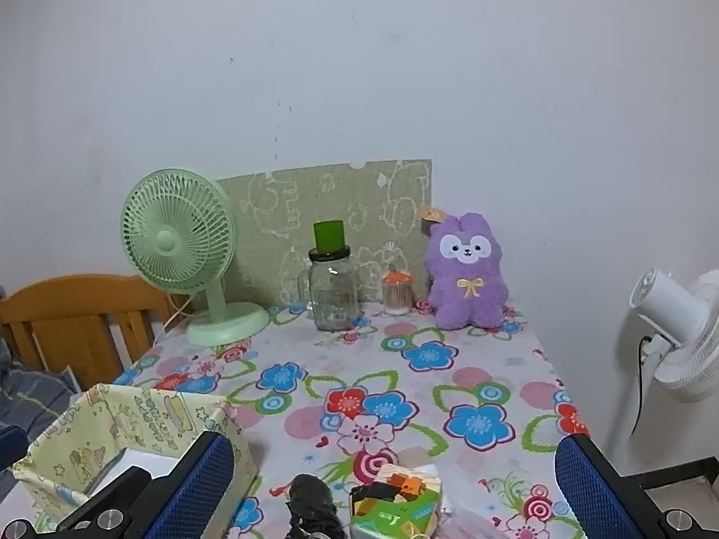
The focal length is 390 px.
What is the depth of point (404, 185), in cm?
71.7
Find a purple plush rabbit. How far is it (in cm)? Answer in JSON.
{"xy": [464, 253], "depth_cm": 66.3}
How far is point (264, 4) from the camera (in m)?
0.555
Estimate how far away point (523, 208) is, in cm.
72.2
